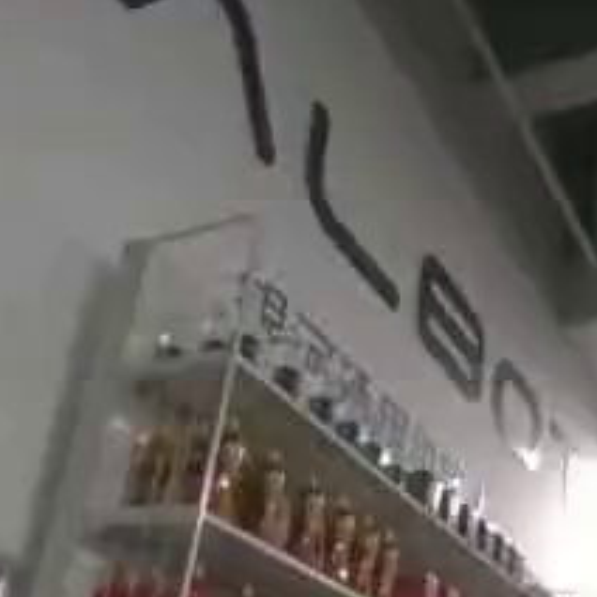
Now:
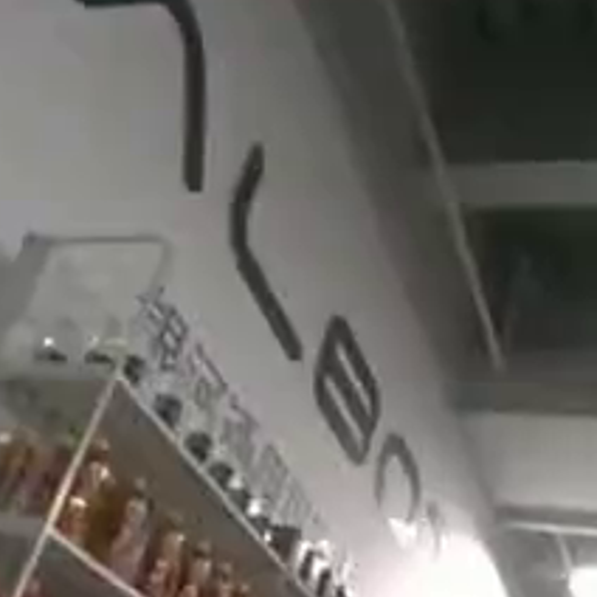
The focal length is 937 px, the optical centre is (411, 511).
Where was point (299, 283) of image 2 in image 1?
[385, 230]
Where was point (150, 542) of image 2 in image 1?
[294, 509]
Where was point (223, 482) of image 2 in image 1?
[352, 440]
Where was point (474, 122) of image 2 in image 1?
[526, 26]
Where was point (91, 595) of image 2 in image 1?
[252, 568]
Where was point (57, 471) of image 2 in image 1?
[199, 459]
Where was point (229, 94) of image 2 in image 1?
[281, 59]
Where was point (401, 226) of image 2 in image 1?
[472, 151]
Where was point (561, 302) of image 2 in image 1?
out of view
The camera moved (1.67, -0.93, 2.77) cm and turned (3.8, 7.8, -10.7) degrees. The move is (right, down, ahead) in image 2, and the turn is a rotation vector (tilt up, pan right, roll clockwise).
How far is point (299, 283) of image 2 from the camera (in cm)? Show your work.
Match in image 1: (385, 230)
Lens distortion: small
Corrected for the turn = (385, 230) rotated by (-3.8, -7.8, 10.7) degrees = (305, 282)
Disparity in x = 305 - 299 = 6 px, too small to triangulate
Estimated depth ≈ 323.4 cm
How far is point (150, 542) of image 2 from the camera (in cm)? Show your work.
Match in image 1: (294, 509)
Lens distortion: small
Corrected for the turn = (294, 509) rotated by (-3.8, -7.8, 10.7) degrees = (158, 537)
Disparity in x = 158 - 150 = 8 px, too small to triangulate
Estimated depth ≈ 211.8 cm
